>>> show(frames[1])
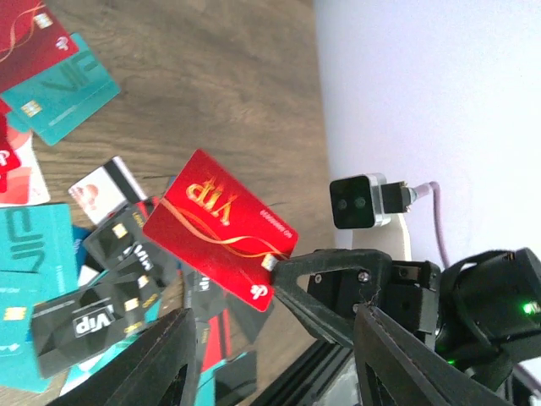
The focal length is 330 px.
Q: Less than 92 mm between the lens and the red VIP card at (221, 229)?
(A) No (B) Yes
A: (A)
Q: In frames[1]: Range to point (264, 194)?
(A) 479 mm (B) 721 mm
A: (A)
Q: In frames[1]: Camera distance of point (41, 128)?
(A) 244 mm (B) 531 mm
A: (A)
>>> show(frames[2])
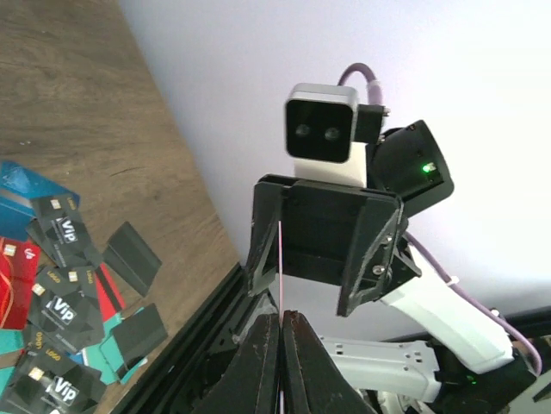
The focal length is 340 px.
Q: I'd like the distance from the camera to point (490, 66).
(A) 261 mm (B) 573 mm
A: (B)
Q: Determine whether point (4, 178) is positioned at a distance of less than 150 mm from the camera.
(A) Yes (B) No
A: (B)
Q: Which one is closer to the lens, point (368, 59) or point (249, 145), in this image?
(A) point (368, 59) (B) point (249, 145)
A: (A)
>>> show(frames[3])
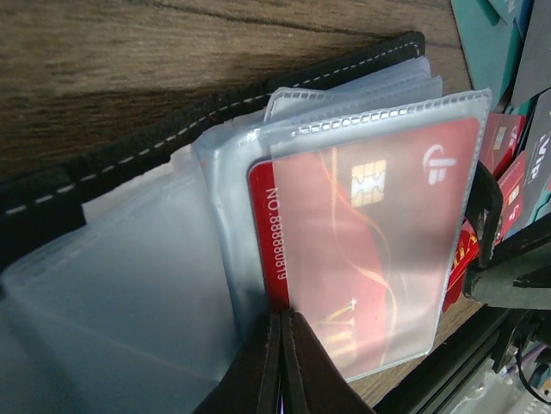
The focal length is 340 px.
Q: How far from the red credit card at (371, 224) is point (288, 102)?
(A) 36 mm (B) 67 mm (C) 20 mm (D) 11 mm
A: (A)
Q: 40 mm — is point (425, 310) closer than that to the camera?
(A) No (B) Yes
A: (A)
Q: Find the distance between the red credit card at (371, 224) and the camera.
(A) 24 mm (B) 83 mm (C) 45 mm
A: (B)
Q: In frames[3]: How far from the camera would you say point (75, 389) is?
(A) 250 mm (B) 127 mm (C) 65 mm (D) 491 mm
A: (C)
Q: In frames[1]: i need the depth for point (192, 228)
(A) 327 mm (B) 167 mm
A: (B)
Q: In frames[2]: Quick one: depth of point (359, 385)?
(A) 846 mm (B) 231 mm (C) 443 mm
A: (C)
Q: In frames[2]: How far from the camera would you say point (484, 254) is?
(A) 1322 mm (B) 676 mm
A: (B)
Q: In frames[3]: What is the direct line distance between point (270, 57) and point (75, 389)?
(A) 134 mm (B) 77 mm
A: (B)
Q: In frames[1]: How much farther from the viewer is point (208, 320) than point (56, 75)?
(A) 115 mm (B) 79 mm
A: (A)
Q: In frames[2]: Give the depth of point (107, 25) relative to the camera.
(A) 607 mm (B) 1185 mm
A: (A)
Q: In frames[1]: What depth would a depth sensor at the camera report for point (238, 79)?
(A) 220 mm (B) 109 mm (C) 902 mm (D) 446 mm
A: (D)
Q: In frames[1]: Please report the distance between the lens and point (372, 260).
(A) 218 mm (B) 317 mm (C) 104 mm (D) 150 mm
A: (A)
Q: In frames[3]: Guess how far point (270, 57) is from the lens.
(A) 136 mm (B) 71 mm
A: (B)
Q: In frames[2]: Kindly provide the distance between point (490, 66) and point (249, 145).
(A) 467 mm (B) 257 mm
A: (A)
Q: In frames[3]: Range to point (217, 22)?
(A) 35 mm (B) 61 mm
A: (B)
